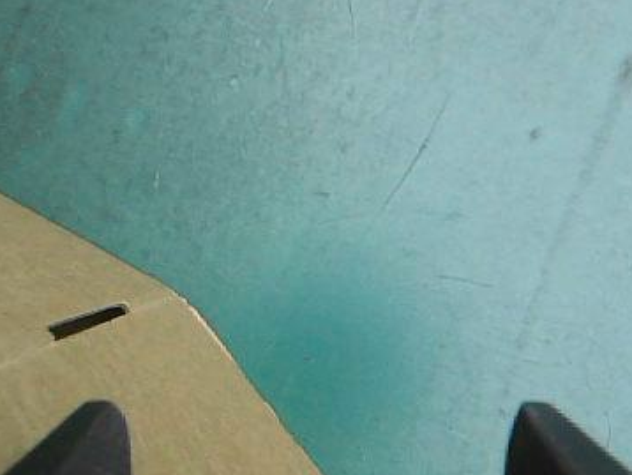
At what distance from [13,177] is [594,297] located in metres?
0.20

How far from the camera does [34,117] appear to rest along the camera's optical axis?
296mm

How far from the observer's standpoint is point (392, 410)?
291mm

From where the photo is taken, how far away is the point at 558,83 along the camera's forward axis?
0.966ft

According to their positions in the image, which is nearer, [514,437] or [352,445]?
[514,437]

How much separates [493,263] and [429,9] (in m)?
0.09

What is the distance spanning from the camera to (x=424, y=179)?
29.4cm

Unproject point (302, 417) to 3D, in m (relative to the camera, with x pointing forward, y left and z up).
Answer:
(0.291, 0.004, -0.060)

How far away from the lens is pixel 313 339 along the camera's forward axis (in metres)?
0.29

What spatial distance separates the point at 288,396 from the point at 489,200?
94 millimetres

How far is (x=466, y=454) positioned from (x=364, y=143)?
0.11 metres

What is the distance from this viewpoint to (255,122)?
29.5 cm

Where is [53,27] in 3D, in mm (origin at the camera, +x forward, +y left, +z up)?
(297, 89, 72)

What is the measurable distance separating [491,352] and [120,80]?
15.5 cm

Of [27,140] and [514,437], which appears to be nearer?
[514,437]

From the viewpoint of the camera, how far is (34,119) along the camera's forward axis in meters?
0.30

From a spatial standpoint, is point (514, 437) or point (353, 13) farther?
point (353, 13)

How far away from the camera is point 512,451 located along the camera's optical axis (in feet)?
0.38

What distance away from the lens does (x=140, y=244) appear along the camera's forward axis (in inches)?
11.57

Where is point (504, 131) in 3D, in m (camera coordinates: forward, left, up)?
(0.294, -0.063, 0.036)

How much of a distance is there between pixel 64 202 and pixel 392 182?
0.365 feet
